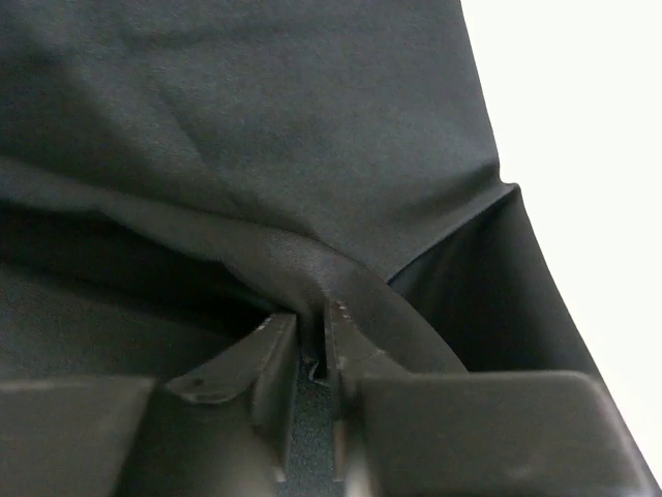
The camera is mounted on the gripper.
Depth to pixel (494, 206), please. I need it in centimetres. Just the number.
22.3
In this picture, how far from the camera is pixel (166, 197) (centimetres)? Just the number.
13.3
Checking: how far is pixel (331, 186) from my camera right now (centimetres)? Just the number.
16.6
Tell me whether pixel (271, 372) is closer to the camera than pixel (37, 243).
yes
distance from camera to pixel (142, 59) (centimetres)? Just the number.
12.2
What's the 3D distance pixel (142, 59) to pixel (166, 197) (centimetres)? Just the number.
4.2
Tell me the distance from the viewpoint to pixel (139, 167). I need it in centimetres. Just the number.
12.7
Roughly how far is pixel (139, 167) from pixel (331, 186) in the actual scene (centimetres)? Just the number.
7.2
